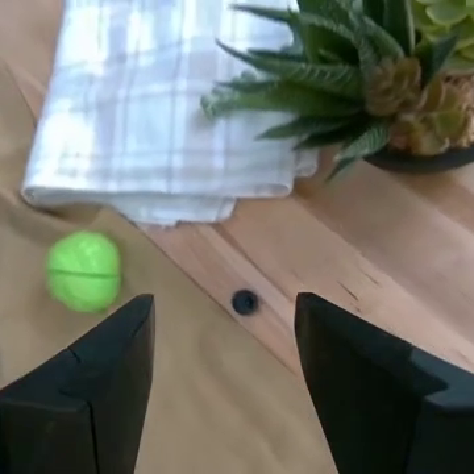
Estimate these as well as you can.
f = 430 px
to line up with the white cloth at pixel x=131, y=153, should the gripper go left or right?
left
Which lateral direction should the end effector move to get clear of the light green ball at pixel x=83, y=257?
right
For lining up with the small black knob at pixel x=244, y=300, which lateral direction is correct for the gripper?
right
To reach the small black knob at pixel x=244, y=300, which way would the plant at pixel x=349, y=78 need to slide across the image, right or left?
left
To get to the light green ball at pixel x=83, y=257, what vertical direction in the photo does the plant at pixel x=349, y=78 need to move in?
down
